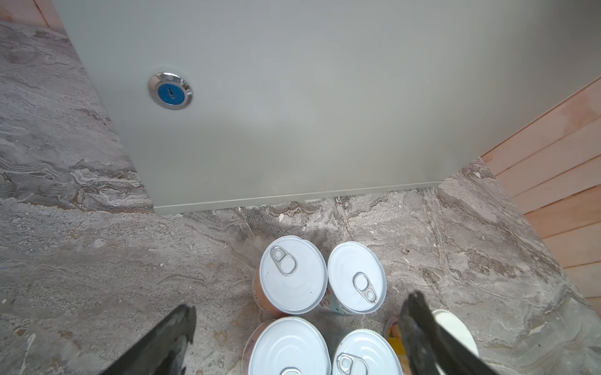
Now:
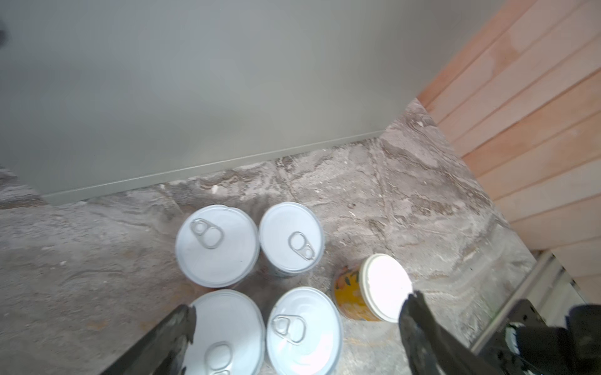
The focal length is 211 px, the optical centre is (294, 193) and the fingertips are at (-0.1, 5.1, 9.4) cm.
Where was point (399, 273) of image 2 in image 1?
[466, 336]
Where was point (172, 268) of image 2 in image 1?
[242, 286]
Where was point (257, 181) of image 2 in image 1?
[317, 214]
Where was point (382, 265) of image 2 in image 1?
[446, 323]
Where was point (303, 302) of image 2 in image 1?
[365, 345]
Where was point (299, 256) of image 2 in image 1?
[362, 297]
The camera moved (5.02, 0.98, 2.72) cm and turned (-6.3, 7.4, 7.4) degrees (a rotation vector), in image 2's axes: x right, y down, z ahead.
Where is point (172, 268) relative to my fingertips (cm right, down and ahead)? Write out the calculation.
In image 1: (242, 286)
Lens distortion: small
Without the rotation = (242, 286) rotated by (6.3, -7.4, -7.4) degrees = (226, 270)
Shift in x = 226 - 172 = 54 px
Pixels from centre = 226 - 294 = -68 px
Depth = (focal length * move right - pixels from centre * move ahead) / shift = (211 * 5.02 - (-68) * 2.72) / 54 = (1059.22 - (-184.96)) / 54 = 1244.18 / 54 = 23.0 cm
Right of the camera ~ -13.3 cm
Down from the camera ~ 7.7 cm
From the fingertips = (right, down, depth) - fingertips = (-13.3, 7.7, 23.0) - (-0.1, 5.1, 9.4) = (-13.2, 2.6, 13.6) cm
If I closed now, would that point be between the fingertips? no
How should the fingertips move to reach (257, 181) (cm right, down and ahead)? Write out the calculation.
In image 1: (317, 214)
Lens distortion: small
Without the rotation = (317, 214) rotated by (6.3, -7.4, -7.4) degrees = (291, 189)
Shift in x = 291 - 257 = 34 px
Pixels from centre = 291 - 294 = -3 px
Depth = (focal length * move right - pixels from centre * move ahead) / shift = (211 * 5.02 - (-3) * 2.72) / 34 = (1059.22 - (-8.16)) / 34 = 1067.38 / 34 = 31.4 cm
Right of the camera ~ -5.6 cm
Down from the camera ~ -1.6 cm
From the fingertips = (right, down, depth) - fingertips = (-5.6, -1.6, 31.4) - (-0.1, 5.1, 9.4) = (-5.5, -6.7, 22.0) cm
If I closed now, would that point be between the fingertips? no
